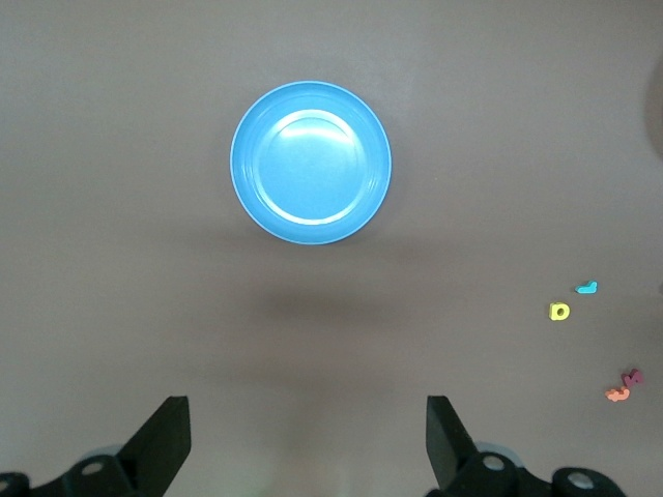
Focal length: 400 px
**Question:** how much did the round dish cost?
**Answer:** i can't tell its price from a photo.

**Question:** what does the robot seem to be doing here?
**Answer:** it looks like it may be about to pick up the small colorful pieces and put them on the plate, though nothing is being held yet.

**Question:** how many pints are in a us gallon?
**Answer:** there are 8 us pints in a us gallon.

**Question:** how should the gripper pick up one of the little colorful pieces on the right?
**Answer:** line the fingers up on either side of a single piece and close gently so it doesn't slip or flick away.

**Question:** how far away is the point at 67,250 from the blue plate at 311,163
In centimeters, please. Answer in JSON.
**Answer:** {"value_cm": 35.1}

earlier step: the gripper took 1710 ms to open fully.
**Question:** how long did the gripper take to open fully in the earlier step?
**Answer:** 1710 ms

